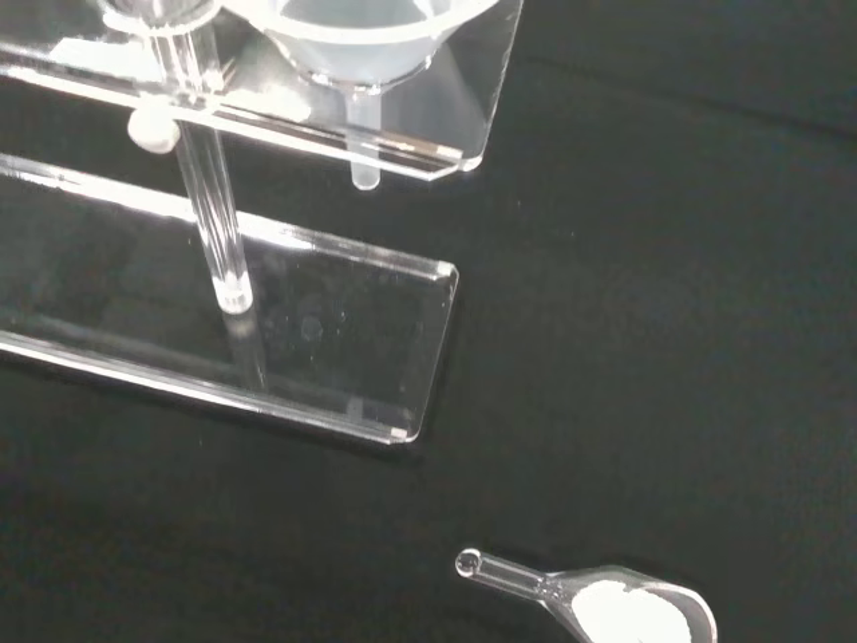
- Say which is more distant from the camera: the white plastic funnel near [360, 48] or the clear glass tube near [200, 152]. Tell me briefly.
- It would be the clear glass tube.
